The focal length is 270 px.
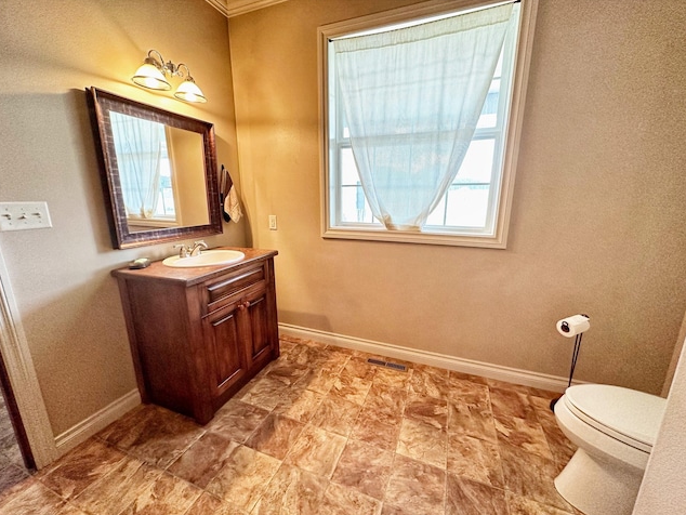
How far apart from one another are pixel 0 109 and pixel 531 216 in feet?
8.36

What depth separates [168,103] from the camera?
1.69 metres

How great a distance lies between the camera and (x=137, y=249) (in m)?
1.58

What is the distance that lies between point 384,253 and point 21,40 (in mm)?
2023

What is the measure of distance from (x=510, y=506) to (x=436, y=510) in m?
0.31

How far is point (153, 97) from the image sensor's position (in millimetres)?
1607

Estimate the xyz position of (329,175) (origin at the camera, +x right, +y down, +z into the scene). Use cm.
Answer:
(-10, -60, 200)

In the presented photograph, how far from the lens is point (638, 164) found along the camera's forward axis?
1.40 meters

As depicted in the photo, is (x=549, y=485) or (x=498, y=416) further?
(x=498, y=416)

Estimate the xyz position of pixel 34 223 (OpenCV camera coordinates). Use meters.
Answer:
(-1.33, -0.15, 1.18)

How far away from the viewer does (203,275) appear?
1.36 metres

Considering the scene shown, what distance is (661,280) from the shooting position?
1467 mm

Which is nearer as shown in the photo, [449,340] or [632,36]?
[632,36]

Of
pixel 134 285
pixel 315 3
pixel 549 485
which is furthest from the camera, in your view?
pixel 315 3

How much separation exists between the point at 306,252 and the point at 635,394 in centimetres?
199

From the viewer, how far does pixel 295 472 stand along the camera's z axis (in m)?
1.25

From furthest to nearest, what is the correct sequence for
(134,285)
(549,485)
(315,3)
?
(315,3)
(134,285)
(549,485)

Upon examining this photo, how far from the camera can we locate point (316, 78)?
1.90m

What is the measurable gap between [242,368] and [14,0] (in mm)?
1967

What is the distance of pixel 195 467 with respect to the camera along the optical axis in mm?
1271

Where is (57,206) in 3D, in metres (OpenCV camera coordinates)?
(-1.31, -0.24, 1.25)

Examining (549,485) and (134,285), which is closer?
(549,485)

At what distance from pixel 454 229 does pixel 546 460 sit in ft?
4.29
